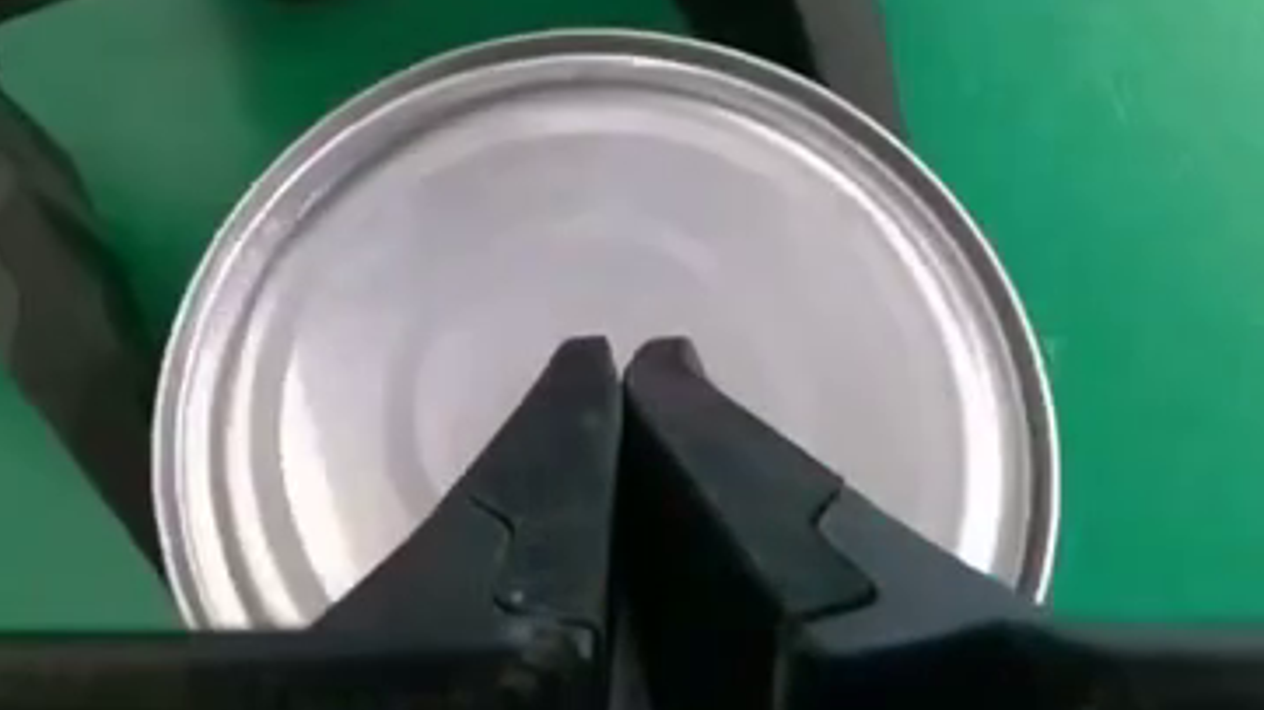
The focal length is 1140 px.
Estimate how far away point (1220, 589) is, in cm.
11.9
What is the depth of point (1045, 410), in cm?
10.6
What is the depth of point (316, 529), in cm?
11.0
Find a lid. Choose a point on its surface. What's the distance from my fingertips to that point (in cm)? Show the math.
Where the fingertips would meet: at (616, 391), depth ≈ 10.9 cm
Lid: at (582, 183), depth ≈ 12.2 cm
Ahead = object depth - fingertip depth = 12.2 - 10.9 = 1.3 cm
Right of the fingertips ≈ -0.2 cm
Down from the fingertips ≈ -2.0 cm
Straight-line distance = √(ahead² + right² + down²) = √(1.3² + (-0.2)² + (-2.0)²) = 2.4 cm
